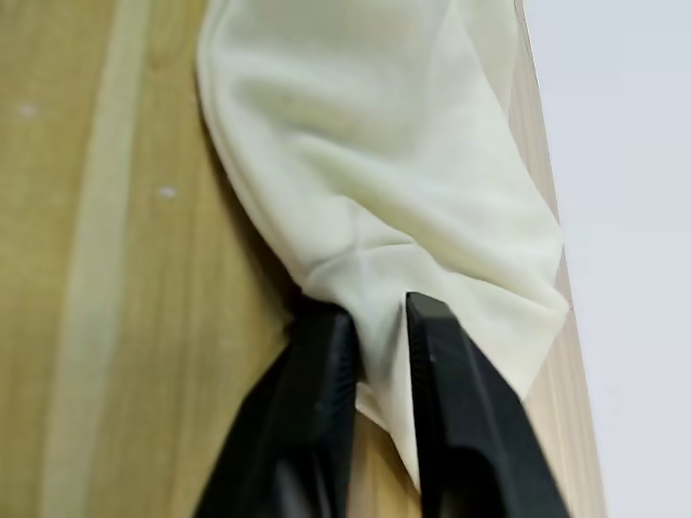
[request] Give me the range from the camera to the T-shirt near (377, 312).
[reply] 8.6 centimeters
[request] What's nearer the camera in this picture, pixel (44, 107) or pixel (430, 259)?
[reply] pixel (44, 107)
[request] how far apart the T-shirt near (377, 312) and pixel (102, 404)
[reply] 6.4 centimeters
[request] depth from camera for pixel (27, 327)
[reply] 6.3 centimeters
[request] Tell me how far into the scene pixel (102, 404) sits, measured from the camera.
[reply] 6.9 centimeters
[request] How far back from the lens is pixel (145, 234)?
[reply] 7.7 centimeters
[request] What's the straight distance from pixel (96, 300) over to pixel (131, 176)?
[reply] 3.0 centimeters
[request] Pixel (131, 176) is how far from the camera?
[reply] 7.8 centimeters
